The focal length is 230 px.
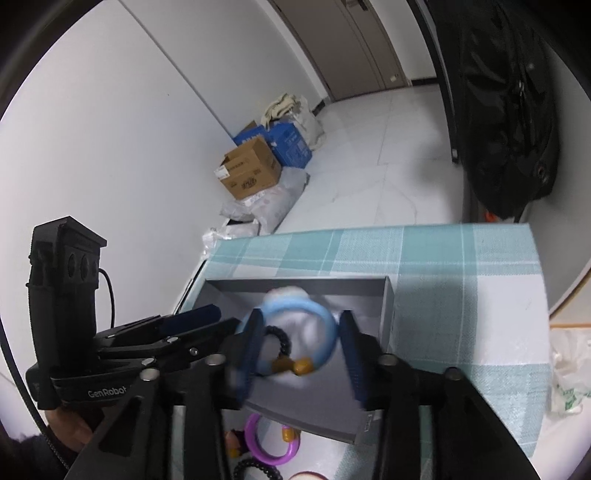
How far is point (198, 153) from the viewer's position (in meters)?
1.00

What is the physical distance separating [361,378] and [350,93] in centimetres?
251.3

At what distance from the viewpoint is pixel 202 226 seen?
3.509ft

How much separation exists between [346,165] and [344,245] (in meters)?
1.01

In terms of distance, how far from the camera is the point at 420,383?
61 millimetres

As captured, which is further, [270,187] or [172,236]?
[270,187]

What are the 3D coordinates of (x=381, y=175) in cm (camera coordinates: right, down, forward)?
(36.6, -37.2, 95.1)

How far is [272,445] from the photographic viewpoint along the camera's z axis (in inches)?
5.61

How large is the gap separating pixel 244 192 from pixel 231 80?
821 millimetres

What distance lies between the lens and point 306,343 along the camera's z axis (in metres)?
0.19

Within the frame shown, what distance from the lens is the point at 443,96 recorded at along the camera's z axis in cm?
54.7

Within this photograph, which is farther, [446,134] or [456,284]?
[446,134]

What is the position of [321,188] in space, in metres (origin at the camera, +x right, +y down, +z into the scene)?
(0.099, -0.340, 1.095)

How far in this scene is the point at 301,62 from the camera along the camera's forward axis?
65.16 inches

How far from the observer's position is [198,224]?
1051 millimetres

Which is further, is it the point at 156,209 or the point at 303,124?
the point at 303,124

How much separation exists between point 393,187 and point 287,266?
779 mm
